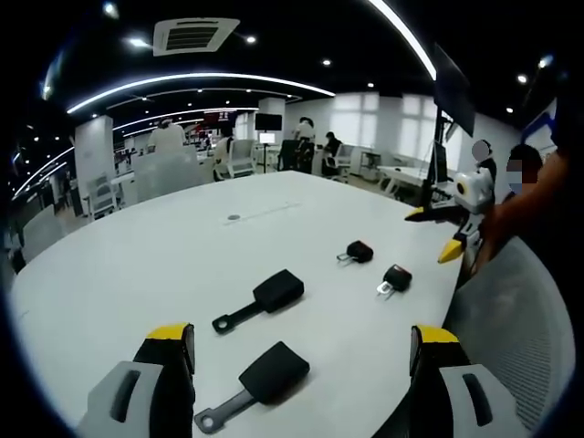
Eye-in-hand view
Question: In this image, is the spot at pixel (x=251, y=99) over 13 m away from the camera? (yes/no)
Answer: No.

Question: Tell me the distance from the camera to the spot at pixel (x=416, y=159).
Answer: The image puts the spot at pixel (x=416, y=159) at a depth of 3.8 m.

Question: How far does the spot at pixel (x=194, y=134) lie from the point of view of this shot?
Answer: In this image, the depth of the spot at pixel (x=194, y=134) is roughly 4.8 m.

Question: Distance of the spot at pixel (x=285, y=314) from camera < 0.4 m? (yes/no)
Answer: Yes.

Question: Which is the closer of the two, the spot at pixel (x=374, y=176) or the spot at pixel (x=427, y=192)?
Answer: For the spot at pixel (x=374, y=176) versus the spot at pixel (x=427, y=192), closer to the camera is the spot at pixel (x=427, y=192).

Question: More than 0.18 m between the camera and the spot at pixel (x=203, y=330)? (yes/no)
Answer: Yes.

